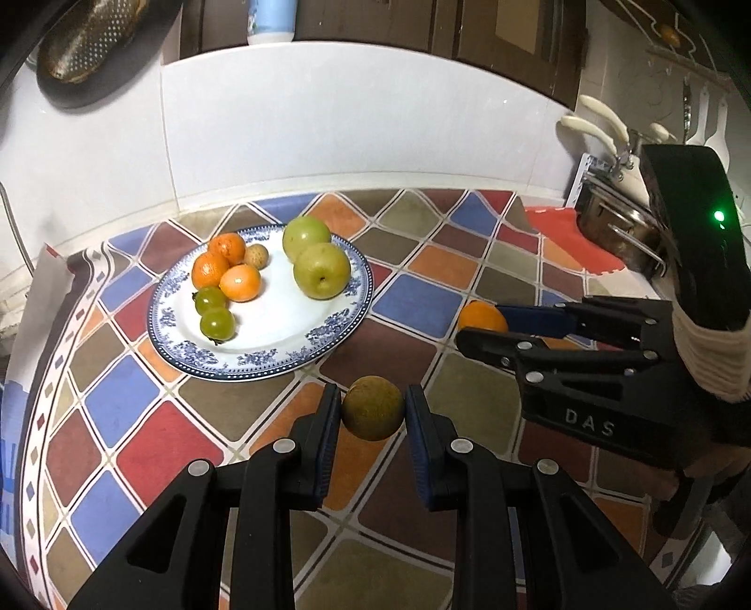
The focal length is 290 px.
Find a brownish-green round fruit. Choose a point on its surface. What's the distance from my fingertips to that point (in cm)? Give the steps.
Where the fingertips would meet: pixel (371, 393), depth ≈ 13.1 cm
Brownish-green round fruit: pixel (374, 403), depth ≈ 10.8 cm
Ahead = object depth - fingertip depth = 10.8 - 13.1 = -2.3 cm
Right of the fingertips ≈ 0.1 cm
Down from the fingertips ≈ -0.2 cm
Distance = √(ahead² + right² + down²) = √((-2.3)² + 0.1² + (-0.2)²) = 2.3 cm
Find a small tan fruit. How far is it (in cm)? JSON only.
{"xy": [256, 255], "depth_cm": 26.6}
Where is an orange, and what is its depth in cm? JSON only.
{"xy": [241, 282], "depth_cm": 22.7}
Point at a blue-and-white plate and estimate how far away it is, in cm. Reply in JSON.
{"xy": [285, 329], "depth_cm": 22.3}
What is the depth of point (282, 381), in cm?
19.2
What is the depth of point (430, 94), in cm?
29.9
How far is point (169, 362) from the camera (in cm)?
17.4
